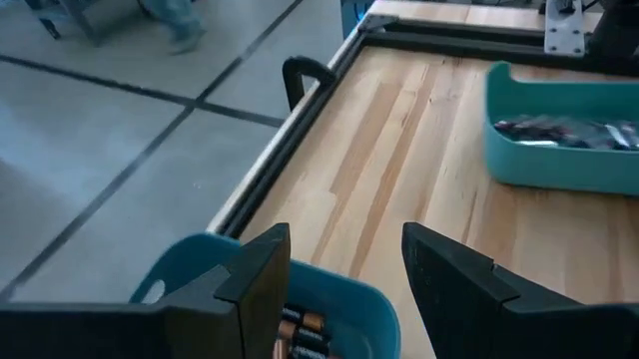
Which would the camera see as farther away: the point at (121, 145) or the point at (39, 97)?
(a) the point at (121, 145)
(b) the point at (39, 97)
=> b
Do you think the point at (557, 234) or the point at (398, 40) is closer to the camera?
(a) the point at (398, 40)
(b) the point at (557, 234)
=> b
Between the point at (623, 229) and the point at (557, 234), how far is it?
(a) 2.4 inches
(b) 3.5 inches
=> a
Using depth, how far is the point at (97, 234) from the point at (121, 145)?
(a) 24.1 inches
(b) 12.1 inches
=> a
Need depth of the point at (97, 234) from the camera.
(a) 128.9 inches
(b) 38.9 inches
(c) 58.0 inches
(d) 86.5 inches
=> c
